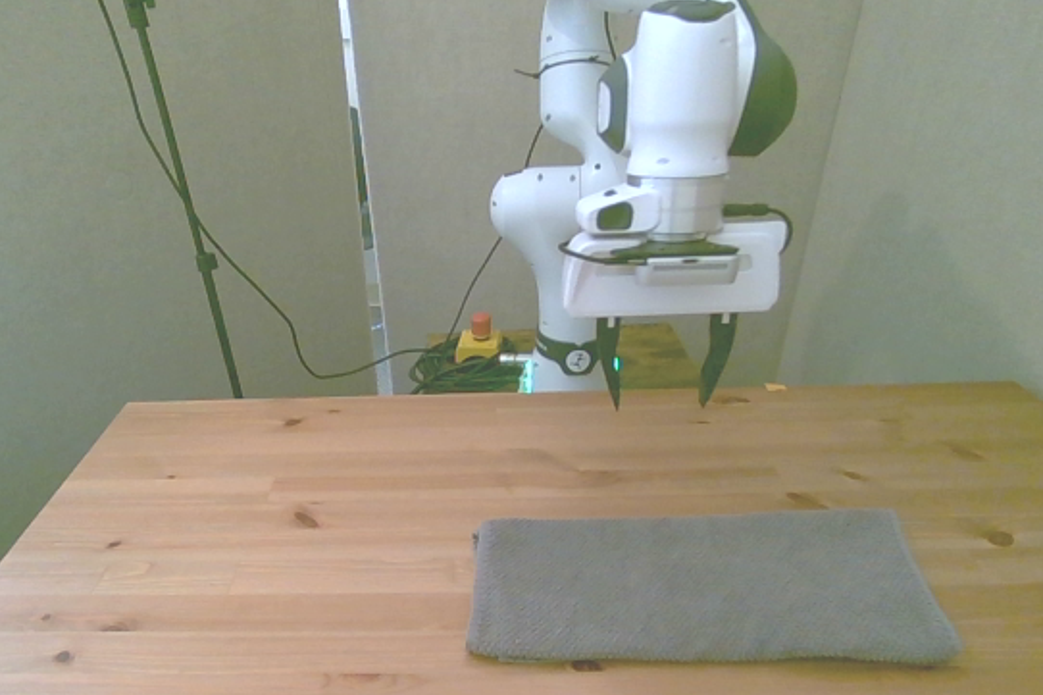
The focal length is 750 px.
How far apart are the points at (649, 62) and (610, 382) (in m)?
0.276
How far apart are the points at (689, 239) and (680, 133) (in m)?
0.088
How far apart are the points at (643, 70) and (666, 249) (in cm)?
14.5
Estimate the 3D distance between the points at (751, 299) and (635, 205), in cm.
14.5
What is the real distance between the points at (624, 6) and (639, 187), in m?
0.294
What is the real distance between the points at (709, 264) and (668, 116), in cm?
13.6
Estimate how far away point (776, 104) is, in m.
0.666
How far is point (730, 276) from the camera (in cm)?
67.0
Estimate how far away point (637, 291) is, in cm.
67.8
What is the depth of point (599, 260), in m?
0.667
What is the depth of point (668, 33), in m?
0.578
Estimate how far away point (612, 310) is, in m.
0.688
